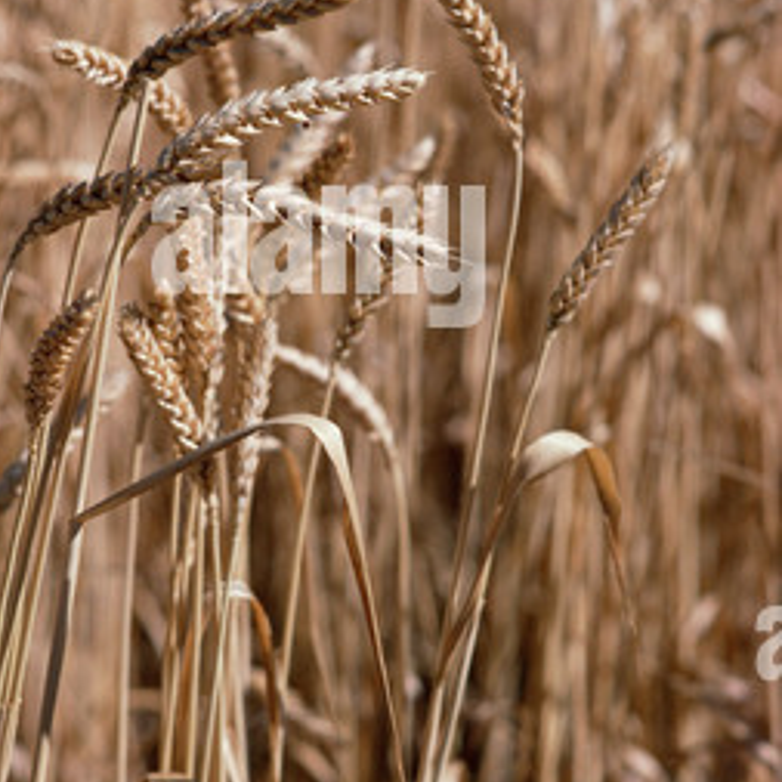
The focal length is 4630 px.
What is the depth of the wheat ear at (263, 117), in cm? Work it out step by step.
Edges: (141, 184), (426, 73)
Real size ~ 10.5 cm
Size in the image = sqrt((426 - 141)**2 + (184 - 73)**2) = 306 px
Depth = focal length * real size / size in the image = 4630 * 10.5 / 306 = 158.9 cm
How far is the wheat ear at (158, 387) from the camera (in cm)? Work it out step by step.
Edges: (123, 308), (197, 446)
Real size ~ 5.6 cm
Size in the image = sqrt((197 - 123)**2 + (446 - 308)**2) = 157 px
Depth = focal length * real size / size in the image = 4630 * 5.6 / 157 = 165.1 cm
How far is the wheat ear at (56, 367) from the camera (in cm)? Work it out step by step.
Edges: (94, 289), (28, 422)
Real size ~ 5.3 cm
Size in the image = sqrt((94 - 28)**2 + (422 - 289)**2) = 148 px
Depth = focal length * real size / size in the image = 4630 * 5.3 / 148 = 165.8 cm
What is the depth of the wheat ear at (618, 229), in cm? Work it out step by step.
Edges: (674, 150), (545, 330)
Real size ~ 7.9 cm
Size in the image = sqrt((674 - 545)**2 + (330 - 150)**2) = 221 px
Depth = focal length * real size / size in the image = 4630 * 7.9 / 221 = 165.5 cm
